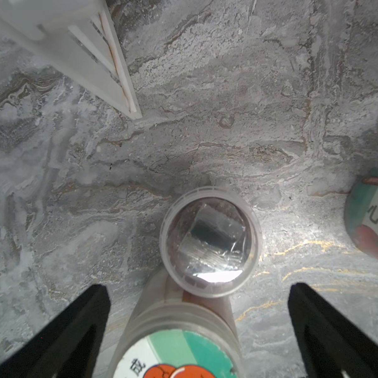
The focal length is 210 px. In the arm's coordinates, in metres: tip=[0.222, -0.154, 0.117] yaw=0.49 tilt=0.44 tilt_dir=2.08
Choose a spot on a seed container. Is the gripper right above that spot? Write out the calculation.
Seed container: at (210, 241)
Going straight down, the gripper lands at: (199, 253)
Offset right in the image ≈ 0.008 m
Offset up in the image ≈ 0.008 m
Image right, in the arm's axes = (cos(yaw), sin(yaw)) = (cos(0.49), sin(0.49)) = (0.882, 0.471)
Image up, in the arm's axes = (-sin(yaw), cos(yaw)) = (-0.471, 0.882)
Move = offset right × image right + offset up × image up = 0.008 × (0.882, 0.471) + 0.008 × (-0.471, 0.882) = (0.003, 0.011) m
Goal = tip + move = (0.222, -0.154) + (0.003, 0.011) = (0.225, -0.143) m
Length of the move = √(0.003² + 0.011²) = 0.011 m
Lined up (within 0.02 m)? 0.011 < 0.02, so yes
